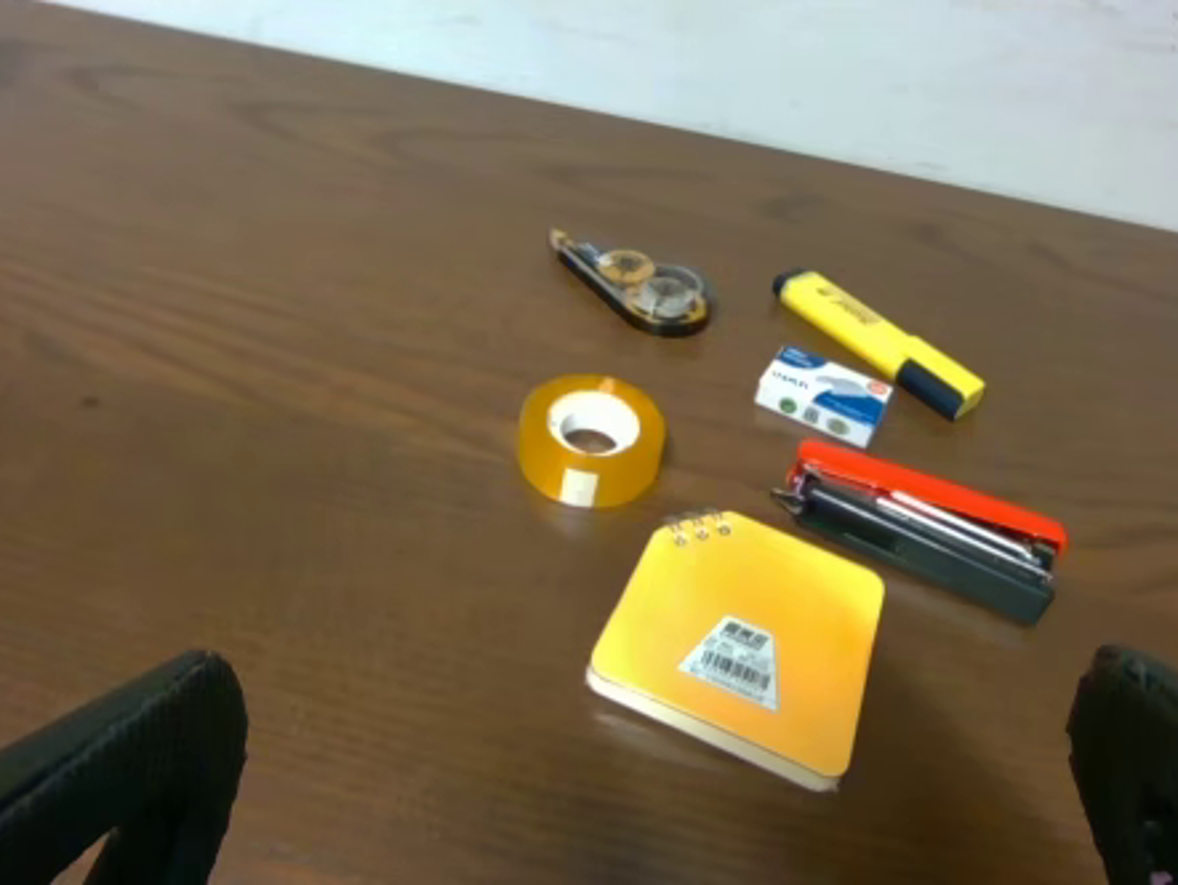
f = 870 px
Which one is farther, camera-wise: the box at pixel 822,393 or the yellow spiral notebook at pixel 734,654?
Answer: the box
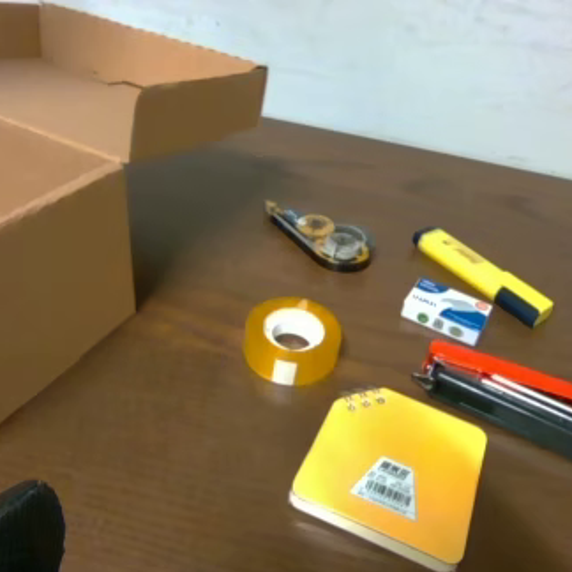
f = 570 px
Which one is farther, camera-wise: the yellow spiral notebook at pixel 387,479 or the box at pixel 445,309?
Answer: the box
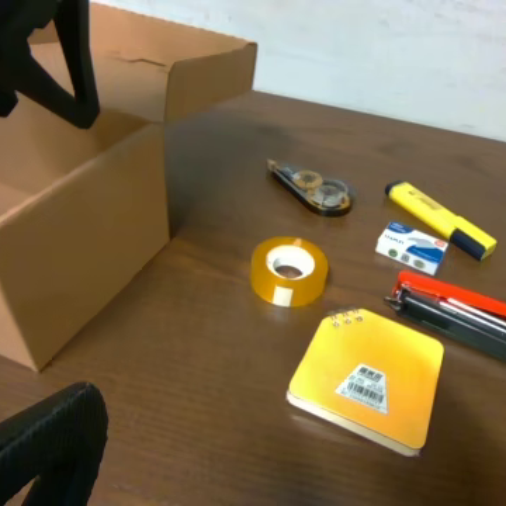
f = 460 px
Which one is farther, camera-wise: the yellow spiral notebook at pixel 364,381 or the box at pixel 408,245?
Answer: the box
